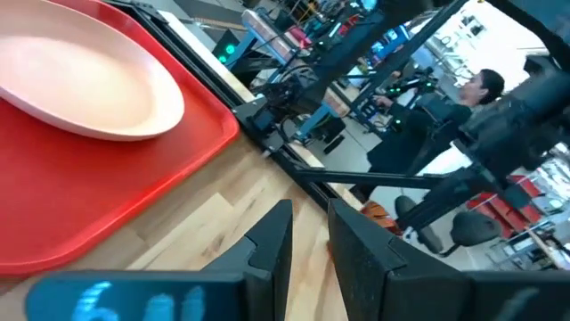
depth from camera for the tray seen at (134,193)
I need it in millimetres. Roughly is fine. Answer: In this image, the depth of the tray seen at (134,193) is roughly 334 millimetres.
I'd like the distance from the camera to the spot at pixel (140,36). I need it in millimetres. Roughly is fine. Answer: As far as I can tell, the spot at pixel (140,36) is 550 millimetres from the camera.
Find the distance between the spot at pixel (145,233) and the camera. I need it in millimetres. Roughly is fine. Answer: The distance between the camera and the spot at pixel (145,233) comes out to 313 millimetres.
The tray seen at (134,193) from the spot at pixel (145,233), distance (millimetres)? Roughly is fine. Answer: As the crow flies, the tray seen at (134,193) to the spot at pixel (145,233) is 52 millimetres.
Estimate the distance from the camera to the plate seen at (85,76). I need it in millimetres. Roughly is fine. Answer: The plate seen at (85,76) lies at roughly 396 millimetres from the camera.
